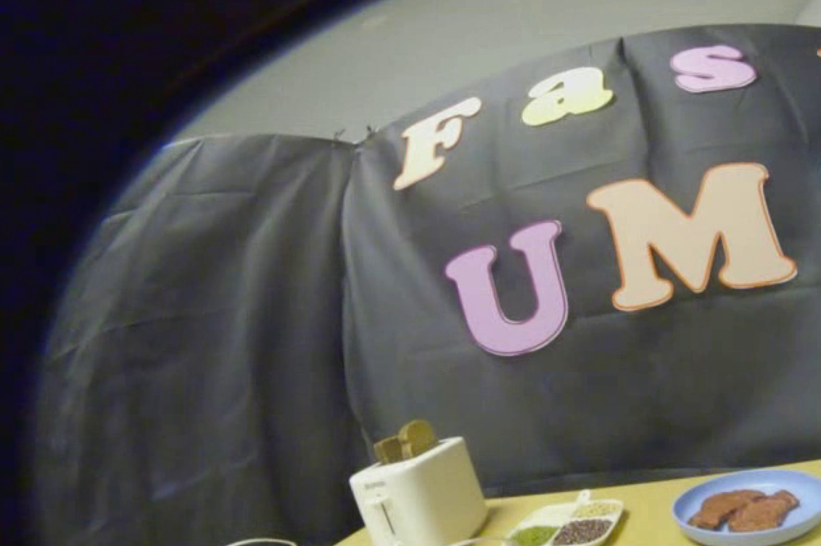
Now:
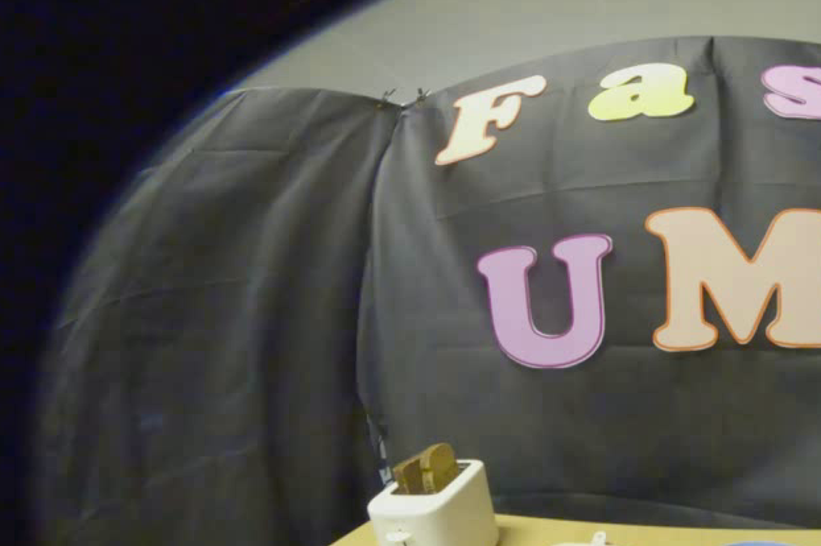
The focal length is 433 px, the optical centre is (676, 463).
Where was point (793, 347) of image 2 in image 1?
[749, 287]
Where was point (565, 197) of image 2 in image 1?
[513, 196]
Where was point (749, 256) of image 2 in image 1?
[687, 213]
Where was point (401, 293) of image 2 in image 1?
[380, 308]
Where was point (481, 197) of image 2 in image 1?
[439, 210]
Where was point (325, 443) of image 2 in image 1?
[324, 458]
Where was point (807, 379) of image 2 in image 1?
[769, 316]
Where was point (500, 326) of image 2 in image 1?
[473, 322]
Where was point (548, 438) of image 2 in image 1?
[532, 419]
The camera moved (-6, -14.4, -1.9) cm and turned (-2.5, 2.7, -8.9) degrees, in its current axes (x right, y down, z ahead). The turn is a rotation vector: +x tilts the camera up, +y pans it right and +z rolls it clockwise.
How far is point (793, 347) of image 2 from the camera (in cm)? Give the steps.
In image 1: (749, 287)
Lens distortion: too large to triangulate
Depth by eye ≈ 77.9 cm
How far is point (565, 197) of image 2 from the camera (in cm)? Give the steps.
In image 1: (513, 196)
Lens distortion: too large to triangulate
Depth by eye ≈ 72.5 cm
